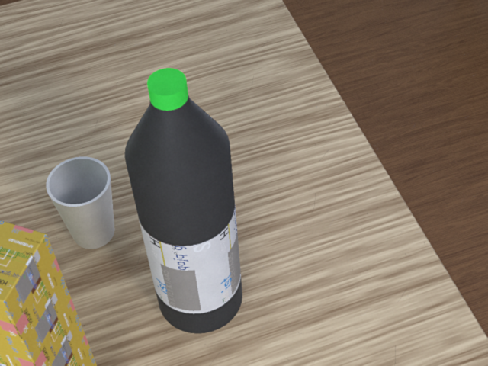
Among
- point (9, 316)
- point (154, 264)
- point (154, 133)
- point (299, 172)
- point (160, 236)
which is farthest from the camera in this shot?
point (299, 172)

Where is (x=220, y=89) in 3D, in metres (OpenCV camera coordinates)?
(-0.029, -0.118, 1.083)

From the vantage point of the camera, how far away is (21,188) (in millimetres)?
995

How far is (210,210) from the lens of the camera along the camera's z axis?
2.360 feet

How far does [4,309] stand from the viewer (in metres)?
0.57

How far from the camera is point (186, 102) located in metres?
0.66

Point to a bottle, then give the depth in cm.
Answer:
(186, 207), 70.3 cm

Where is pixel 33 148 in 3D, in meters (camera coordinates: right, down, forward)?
(-0.253, -0.042, 1.034)

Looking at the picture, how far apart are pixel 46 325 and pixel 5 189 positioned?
404 mm

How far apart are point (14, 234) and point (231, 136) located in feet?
1.55

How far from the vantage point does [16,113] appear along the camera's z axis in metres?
1.07

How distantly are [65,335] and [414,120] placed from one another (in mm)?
1577

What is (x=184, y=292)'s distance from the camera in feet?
2.64

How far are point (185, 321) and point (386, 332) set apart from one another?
0.20 meters

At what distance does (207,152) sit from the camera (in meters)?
0.68

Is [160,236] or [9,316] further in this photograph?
[160,236]

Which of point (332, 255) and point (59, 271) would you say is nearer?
point (59, 271)

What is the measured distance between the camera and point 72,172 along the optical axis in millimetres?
912
